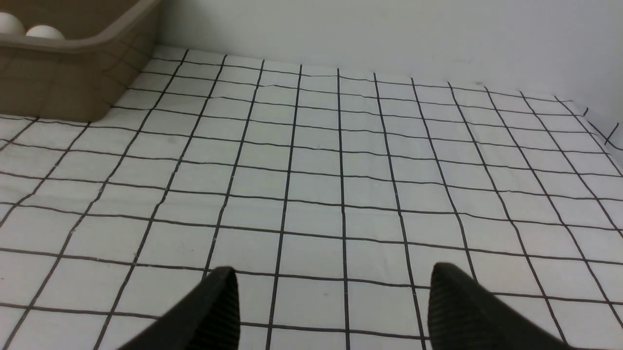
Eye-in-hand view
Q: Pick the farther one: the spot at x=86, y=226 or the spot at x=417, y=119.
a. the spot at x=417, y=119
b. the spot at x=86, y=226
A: a.
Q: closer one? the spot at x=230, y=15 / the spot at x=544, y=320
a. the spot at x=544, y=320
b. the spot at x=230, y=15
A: a.
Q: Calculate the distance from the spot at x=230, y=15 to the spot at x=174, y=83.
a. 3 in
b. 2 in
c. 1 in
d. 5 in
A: d.
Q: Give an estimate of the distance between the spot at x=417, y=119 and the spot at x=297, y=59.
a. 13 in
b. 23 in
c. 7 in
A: c.
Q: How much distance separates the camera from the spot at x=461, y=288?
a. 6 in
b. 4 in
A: b.
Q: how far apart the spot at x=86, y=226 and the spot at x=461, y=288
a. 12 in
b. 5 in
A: a.
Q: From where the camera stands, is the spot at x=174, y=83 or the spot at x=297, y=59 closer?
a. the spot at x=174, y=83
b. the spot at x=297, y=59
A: a.
